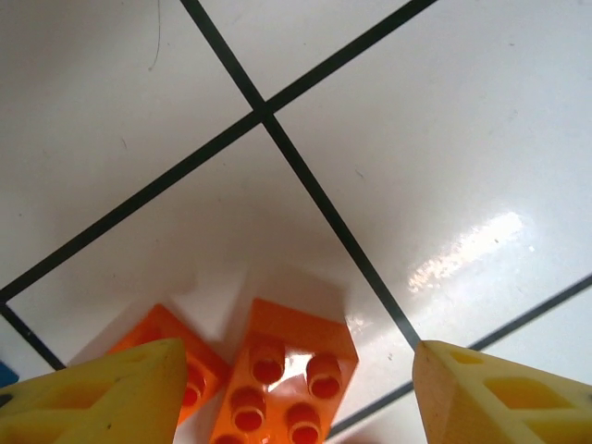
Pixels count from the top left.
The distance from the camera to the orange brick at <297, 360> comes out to 95 mm.
